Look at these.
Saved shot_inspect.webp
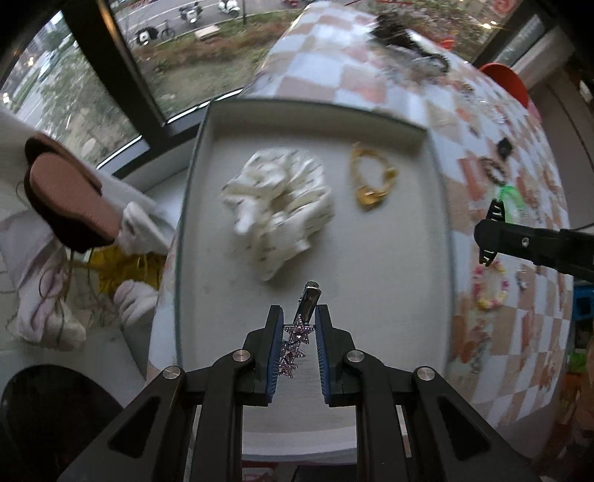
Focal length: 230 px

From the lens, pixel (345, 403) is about 2.6in away.
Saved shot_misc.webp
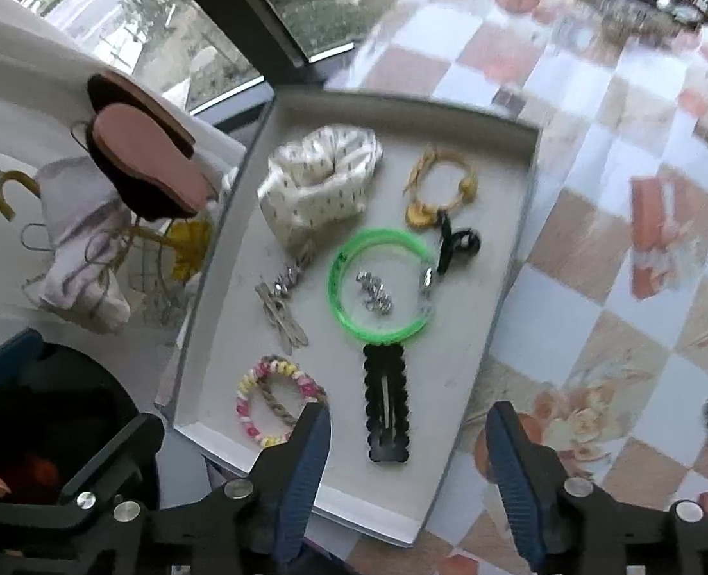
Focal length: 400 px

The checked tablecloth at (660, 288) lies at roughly 8.4in from the camera.
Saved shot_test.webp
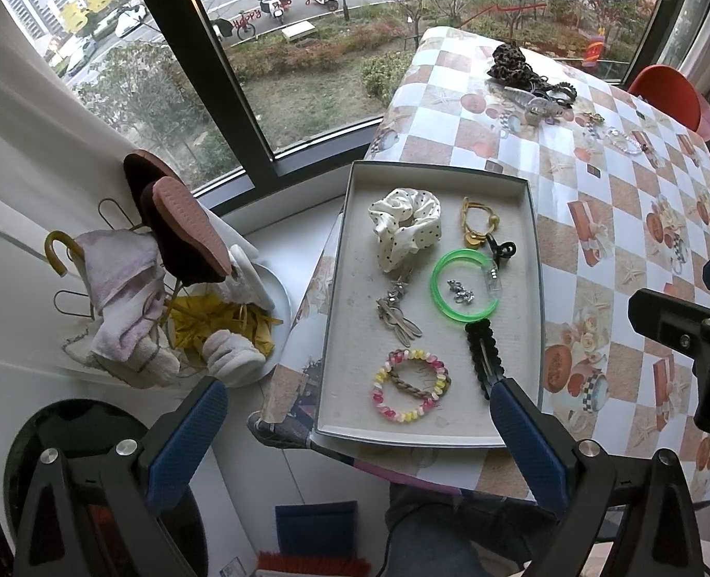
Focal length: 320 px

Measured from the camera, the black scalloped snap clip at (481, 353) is 11.7in away.
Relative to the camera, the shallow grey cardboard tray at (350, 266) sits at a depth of 13.6in.
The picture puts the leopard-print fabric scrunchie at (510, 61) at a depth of 15.4in.
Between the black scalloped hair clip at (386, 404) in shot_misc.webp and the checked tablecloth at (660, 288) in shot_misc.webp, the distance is 8.3in.
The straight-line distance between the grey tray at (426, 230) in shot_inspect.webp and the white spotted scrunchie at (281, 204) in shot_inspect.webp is 5.7in.
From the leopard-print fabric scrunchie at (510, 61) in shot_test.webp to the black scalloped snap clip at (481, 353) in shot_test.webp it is 18.8in.
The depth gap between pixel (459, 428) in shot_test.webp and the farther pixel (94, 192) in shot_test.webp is 6.6in.
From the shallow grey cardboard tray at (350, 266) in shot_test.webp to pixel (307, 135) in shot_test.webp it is 28.8in.
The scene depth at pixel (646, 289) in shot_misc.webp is 8.6in.
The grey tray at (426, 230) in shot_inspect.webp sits 7.7in from the camera.
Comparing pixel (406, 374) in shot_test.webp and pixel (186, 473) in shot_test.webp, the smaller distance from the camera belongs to pixel (186, 473) in shot_test.webp.
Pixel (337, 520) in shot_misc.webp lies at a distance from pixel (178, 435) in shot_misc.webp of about 5.8in.
